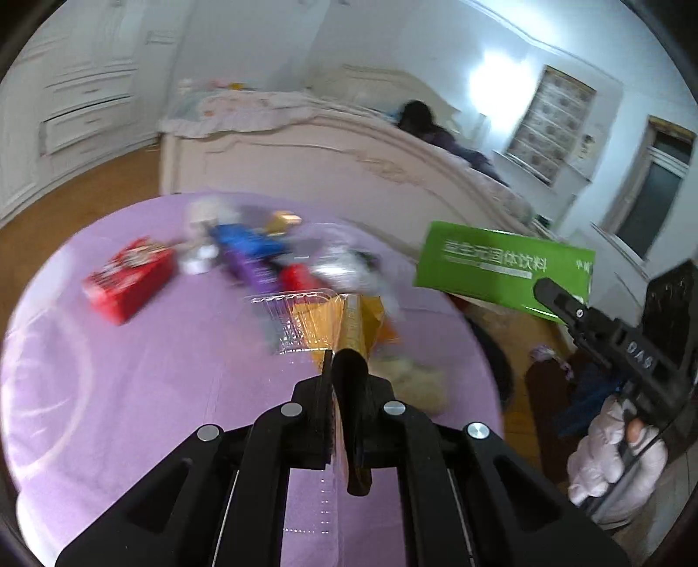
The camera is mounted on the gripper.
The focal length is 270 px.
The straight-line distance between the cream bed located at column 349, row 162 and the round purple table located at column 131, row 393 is 99.0 cm.
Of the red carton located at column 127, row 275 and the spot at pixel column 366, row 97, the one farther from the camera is the spot at pixel column 366, row 97.
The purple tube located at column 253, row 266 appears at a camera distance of 22.9 cm.
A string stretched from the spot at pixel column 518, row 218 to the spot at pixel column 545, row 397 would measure 91.3 cm.
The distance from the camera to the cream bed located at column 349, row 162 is 93.5 cm.
